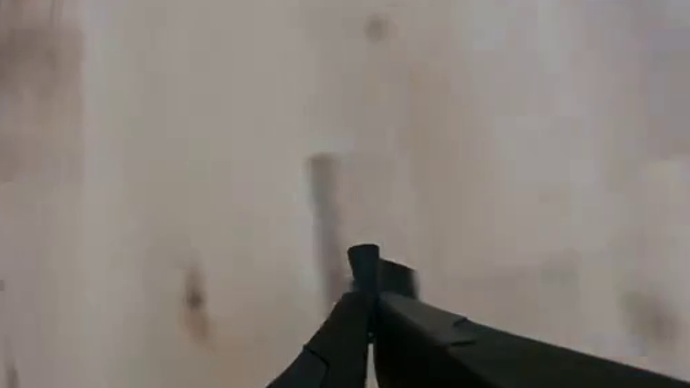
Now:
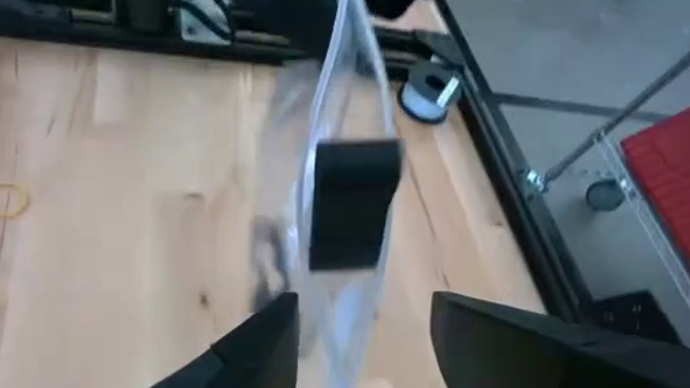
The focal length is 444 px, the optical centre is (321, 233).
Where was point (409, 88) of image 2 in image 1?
out of view
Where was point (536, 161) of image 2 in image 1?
out of view
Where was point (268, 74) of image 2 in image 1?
out of view
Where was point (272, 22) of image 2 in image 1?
moved
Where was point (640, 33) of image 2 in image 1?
out of view
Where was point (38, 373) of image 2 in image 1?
[141, 137]
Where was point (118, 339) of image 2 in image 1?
[248, 88]
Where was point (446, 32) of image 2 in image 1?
out of view
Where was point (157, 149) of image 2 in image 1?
out of view
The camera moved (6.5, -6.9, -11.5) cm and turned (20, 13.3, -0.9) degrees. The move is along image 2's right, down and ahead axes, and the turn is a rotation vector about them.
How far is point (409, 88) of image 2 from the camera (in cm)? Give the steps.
Same point in image 1: out of view, so can't triangulate
Estimated depth ≈ 50.8 cm
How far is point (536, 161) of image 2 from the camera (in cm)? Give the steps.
Same point in image 1: out of view, so can't triangulate
Estimated depth ≈ 174.6 cm
